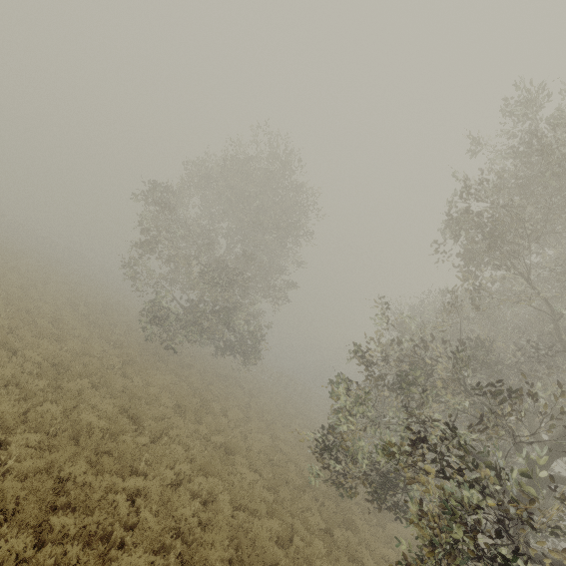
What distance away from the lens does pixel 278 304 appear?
86.8ft

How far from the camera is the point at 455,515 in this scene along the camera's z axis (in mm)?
4776

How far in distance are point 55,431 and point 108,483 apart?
83.2 inches

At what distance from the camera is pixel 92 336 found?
1620 cm

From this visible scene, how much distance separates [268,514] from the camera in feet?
30.7

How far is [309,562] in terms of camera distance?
7.83 meters

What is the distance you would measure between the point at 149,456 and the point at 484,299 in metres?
13.9

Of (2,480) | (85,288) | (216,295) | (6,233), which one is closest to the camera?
(2,480)

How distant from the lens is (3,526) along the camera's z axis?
4811 mm

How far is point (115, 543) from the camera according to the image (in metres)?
5.77

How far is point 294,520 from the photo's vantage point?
29.8ft

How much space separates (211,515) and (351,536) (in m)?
5.63

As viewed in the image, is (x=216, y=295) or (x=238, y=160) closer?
(x=216, y=295)

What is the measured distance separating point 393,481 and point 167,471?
785cm

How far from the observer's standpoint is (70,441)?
772 centimetres

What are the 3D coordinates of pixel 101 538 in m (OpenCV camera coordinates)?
(-3.45, 4.86, 5.87)

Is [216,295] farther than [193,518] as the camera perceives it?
Yes

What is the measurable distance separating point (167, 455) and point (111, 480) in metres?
2.72

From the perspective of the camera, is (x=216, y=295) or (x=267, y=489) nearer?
(x=267, y=489)

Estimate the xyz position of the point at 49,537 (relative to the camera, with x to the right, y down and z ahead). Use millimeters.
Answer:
(-3854, 4209, 5104)

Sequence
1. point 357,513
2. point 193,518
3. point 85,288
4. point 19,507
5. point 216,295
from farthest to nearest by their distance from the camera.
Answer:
1. point 85,288
2. point 216,295
3. point 357,513
4. point 193,518
5. point 19,507
